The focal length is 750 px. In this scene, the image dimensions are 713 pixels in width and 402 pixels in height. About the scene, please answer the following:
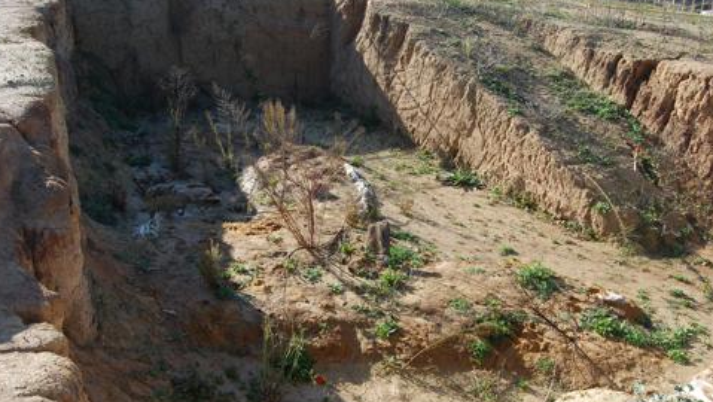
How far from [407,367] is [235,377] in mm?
1891

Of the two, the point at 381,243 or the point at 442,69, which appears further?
the point at 442,69

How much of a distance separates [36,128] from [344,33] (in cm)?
1084

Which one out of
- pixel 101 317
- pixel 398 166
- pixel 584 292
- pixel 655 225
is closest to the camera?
pixel 101 317

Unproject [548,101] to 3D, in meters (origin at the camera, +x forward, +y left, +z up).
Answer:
(13.50, -3.48, 1.79)

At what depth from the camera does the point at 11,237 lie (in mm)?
5614

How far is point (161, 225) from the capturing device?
35.4ft

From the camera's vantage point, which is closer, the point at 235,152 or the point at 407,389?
the point at 407,389

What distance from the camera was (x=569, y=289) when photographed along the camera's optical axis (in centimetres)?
954

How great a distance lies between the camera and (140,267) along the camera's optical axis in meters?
9.33

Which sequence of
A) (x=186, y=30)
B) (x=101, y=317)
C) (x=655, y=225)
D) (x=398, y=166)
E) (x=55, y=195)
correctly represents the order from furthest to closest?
1. (x=186, y=30)
2. (x=398, y=166)
3. (x=655, y=225)
4. (x=101, y=317)
5. (x=55, y=195)

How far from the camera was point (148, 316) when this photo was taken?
8.26 m

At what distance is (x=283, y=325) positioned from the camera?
861 centimetres

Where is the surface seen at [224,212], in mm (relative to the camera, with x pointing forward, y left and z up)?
(11651, 2047, -173)

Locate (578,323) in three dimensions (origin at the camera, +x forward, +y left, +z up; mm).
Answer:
(8847, -2633, -1458)

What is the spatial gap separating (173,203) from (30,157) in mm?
5332

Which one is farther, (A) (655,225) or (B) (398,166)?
(B) (398,166)

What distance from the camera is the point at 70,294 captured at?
6156mm

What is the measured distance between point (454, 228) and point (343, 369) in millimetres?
3733

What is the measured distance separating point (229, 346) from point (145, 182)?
502 cm

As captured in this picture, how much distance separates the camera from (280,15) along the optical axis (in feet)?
56.4

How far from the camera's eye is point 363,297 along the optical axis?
917cm

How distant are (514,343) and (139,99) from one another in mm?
10666
